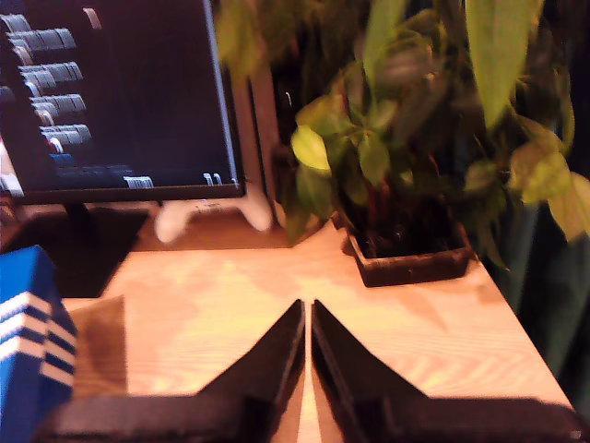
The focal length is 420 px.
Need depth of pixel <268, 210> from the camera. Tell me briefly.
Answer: I'd estimate 580mm.
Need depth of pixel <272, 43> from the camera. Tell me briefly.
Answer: I'd estimate 422mm.
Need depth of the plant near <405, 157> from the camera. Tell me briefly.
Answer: I'd estimate 410mm.
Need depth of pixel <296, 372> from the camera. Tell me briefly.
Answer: I'd estimate 103mm.
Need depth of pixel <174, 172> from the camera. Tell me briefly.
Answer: I'd estimate 440mm.
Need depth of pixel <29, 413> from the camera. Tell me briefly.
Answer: I'd estimate 293mm.
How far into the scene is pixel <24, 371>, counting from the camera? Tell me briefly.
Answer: I'd estimate 298mm.
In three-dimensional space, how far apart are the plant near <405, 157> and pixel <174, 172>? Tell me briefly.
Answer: Looks like 236mm.
